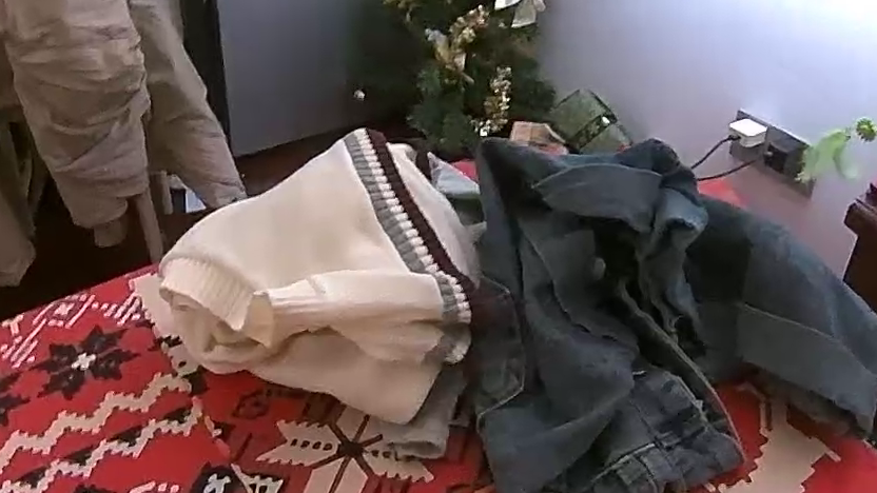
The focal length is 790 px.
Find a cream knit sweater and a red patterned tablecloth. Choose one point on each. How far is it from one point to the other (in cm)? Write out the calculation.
Cream knit sweater: pixel (331, 283), depth: about 37.8 cm
Red patterned tablecloth: pixel (23, 484), depth: about 40.2 cm
Offset across the image: about 21.6 cm
Depth offset = 40.2 - 37.8 = 2.4 cm
Straight-line distance = sqrt(offset across the image^2 + depth offset^2) = sqrt(21.6^2 + 2.4^2) = 21.7 cm
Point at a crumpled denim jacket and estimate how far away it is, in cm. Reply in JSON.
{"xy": [637, 338], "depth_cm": 44.7}
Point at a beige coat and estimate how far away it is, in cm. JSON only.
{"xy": [15, 73], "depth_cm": 88.1}
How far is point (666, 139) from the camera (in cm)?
134.9
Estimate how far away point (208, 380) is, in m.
0.470
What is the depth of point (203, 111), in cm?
110.3
